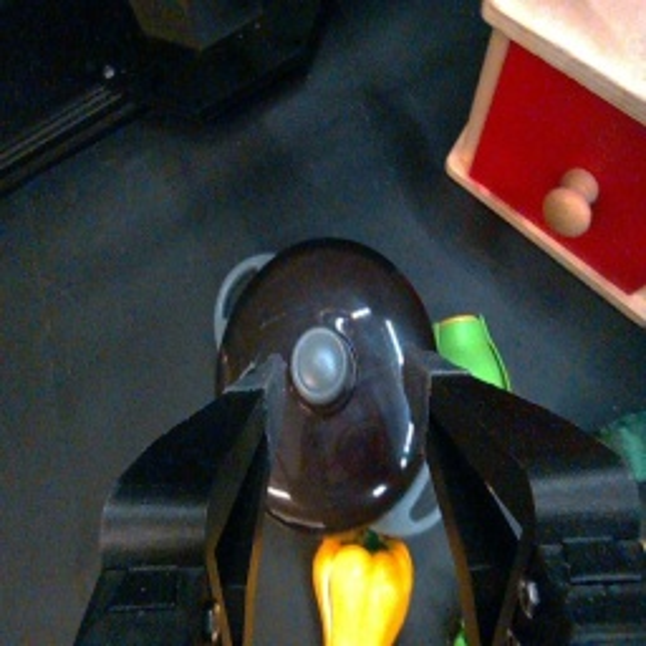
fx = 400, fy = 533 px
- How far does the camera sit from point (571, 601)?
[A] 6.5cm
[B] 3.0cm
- [A]
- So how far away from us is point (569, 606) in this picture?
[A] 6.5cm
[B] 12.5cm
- [A]
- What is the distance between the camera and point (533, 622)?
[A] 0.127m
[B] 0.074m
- [B]
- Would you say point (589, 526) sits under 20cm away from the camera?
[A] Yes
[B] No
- [A]
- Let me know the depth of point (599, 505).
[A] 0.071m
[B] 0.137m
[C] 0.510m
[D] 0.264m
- [A]
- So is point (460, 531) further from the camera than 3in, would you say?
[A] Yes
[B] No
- [A]
